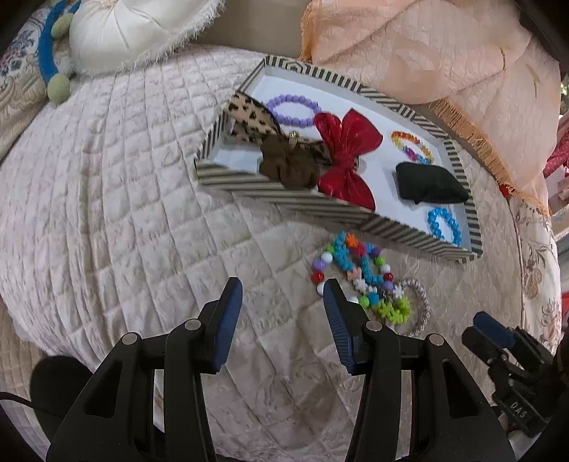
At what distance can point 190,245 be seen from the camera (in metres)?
0.160

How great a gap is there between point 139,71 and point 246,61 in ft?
0.637

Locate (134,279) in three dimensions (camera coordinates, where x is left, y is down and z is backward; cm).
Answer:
(11.3, 3.6, -13.9)

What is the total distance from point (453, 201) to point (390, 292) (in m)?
0.168

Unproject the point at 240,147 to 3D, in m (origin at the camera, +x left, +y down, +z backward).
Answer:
(0.041, -0.085, -0.204)

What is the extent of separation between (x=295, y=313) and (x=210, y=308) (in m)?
0.085

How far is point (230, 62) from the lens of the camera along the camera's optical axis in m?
0.284

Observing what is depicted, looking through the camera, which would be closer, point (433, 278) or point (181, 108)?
point (433, 278)

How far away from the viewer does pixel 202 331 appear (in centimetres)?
7.2

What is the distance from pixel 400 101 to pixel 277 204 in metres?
0.366

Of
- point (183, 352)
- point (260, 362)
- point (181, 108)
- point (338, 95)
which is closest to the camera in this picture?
point (183, 352)

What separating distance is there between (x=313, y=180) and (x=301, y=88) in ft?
0.677

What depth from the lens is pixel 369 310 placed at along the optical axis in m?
0.167

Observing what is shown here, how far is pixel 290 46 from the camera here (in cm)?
33.1

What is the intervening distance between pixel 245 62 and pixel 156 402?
463 millimetres

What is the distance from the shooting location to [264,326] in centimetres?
14.8

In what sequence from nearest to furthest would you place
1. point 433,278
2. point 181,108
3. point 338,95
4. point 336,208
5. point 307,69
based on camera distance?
point 336,208 → point 433,278 → point 181,108 → point 307,69 → point 338,95

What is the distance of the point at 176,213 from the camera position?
169 millimetres

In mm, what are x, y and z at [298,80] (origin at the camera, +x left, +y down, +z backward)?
(-26, -228, -269)

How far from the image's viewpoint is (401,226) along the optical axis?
17.0cm

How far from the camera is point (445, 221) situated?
0.761 ft

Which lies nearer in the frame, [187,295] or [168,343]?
[168,343]

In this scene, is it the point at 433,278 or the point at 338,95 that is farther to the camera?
the point at 338,95
